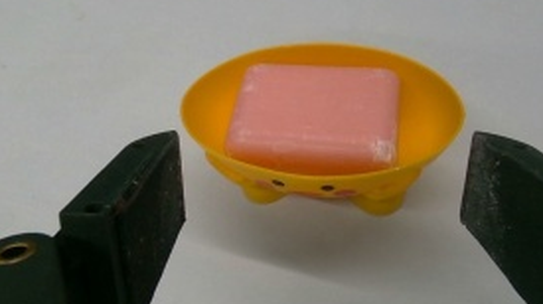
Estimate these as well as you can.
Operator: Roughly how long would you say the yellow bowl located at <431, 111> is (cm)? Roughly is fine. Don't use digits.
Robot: twelve centimetres
